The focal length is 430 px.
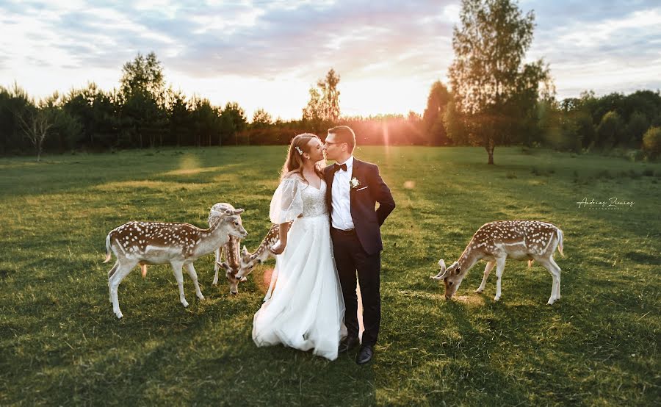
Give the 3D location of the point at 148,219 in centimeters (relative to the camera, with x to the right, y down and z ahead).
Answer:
(-629, 55, 1495)

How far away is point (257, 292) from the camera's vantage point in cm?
861

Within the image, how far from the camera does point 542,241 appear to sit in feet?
26.4

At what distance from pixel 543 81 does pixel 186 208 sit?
114 ft

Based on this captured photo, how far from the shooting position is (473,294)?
8.80 m

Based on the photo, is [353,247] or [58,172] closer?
[353,247]

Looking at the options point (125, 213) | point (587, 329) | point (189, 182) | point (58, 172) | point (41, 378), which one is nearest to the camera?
point (41, 378)

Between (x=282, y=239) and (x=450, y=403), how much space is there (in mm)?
3003

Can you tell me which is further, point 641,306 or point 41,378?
point 641,306

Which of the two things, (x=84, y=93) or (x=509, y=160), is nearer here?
(x=509, y=160)

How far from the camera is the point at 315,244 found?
6.07 metres

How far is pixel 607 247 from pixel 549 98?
32.5 m

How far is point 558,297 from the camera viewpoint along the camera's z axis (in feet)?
26.8

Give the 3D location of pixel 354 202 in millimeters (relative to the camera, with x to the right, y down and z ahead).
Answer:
(318, -15, 5750)

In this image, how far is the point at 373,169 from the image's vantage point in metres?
5.80

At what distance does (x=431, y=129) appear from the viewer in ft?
237

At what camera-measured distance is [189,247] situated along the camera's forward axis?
307 inches

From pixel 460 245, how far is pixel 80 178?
76.0 feet

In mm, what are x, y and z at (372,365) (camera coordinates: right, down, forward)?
(583, 2235, 5957)

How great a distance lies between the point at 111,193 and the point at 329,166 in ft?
56.9

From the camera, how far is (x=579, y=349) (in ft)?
21.2

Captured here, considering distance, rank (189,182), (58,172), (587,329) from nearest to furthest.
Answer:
(587,329), (189,182), (58,172)

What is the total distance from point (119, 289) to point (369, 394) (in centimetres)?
573
